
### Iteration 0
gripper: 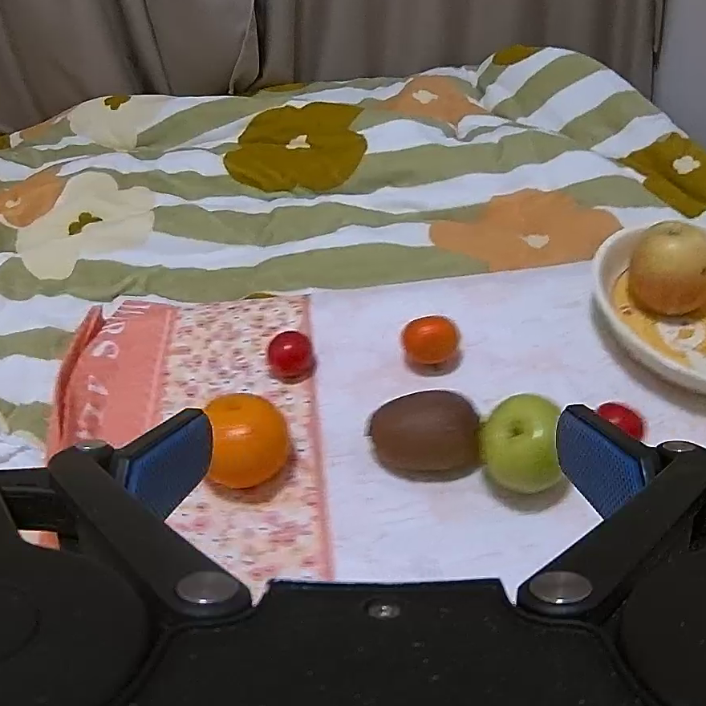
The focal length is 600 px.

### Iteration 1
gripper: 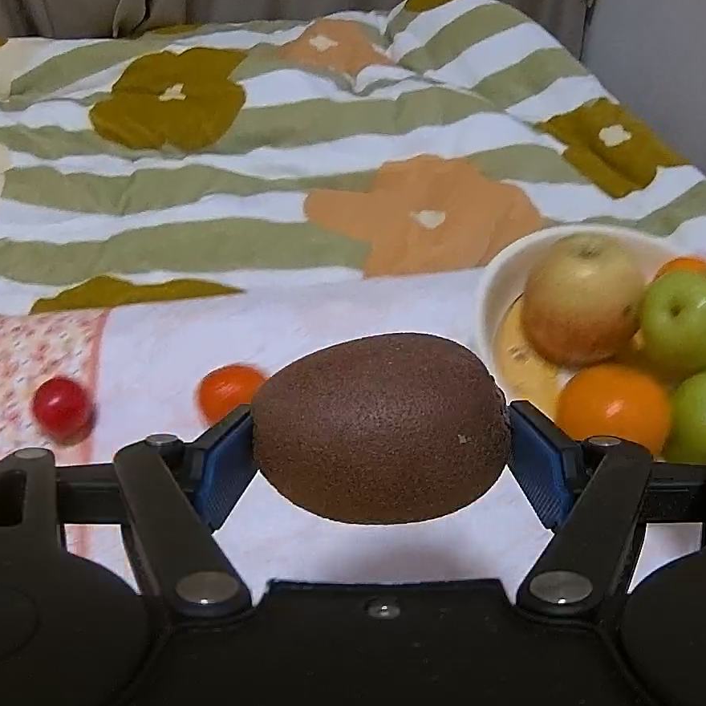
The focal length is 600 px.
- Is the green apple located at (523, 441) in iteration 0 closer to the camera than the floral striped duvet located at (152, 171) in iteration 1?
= yes
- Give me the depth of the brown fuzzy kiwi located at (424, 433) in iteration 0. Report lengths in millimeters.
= 321
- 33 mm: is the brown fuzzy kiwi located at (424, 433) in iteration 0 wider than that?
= yes
